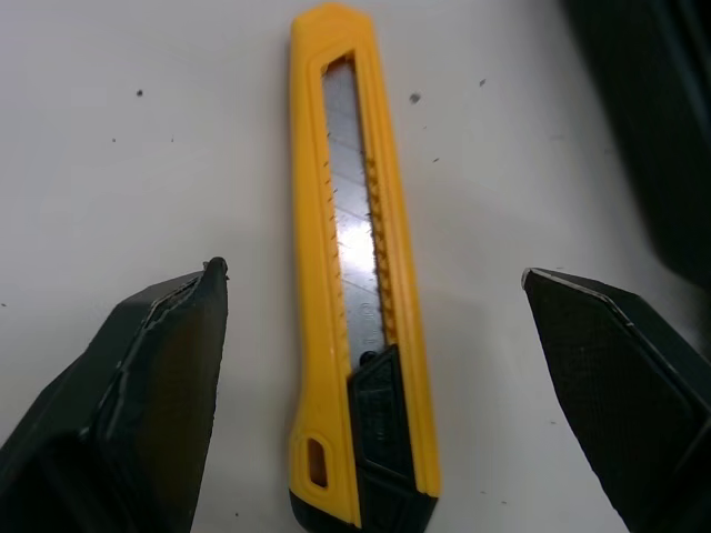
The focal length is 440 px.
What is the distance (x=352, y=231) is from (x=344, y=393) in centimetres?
4.2

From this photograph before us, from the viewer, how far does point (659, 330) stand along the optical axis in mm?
65

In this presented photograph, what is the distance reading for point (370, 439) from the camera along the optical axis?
0.338ft

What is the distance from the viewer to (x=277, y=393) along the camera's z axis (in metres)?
0.117

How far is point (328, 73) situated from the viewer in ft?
0.427

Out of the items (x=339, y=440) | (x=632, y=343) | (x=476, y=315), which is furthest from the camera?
(x=476, y=315)

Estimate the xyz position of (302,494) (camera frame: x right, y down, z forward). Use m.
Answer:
(-0.012, 0.054, 0.102)

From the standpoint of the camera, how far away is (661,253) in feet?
0.424

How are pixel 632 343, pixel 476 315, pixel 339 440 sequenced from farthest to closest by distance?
pixel 476 315
pixel 339 440
pixel 632 343

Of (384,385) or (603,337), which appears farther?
(384,385)

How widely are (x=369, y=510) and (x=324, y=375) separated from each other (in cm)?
3.2

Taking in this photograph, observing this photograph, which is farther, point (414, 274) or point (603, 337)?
point (414, 274)

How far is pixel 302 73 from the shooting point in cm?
12.8

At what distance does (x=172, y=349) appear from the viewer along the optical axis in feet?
0.223

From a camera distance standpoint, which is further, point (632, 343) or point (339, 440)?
point (339, 440)

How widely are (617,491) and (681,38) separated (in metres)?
0.123

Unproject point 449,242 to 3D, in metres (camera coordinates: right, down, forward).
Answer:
(0.028, -0.006, 0.129)

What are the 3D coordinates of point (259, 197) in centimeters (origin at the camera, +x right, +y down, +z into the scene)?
(-2.8, -2.0, 12.9)

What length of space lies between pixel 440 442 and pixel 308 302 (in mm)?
52

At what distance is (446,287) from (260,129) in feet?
0.240

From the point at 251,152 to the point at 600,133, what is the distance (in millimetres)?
109

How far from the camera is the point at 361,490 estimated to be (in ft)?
0.331

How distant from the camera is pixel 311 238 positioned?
115mm
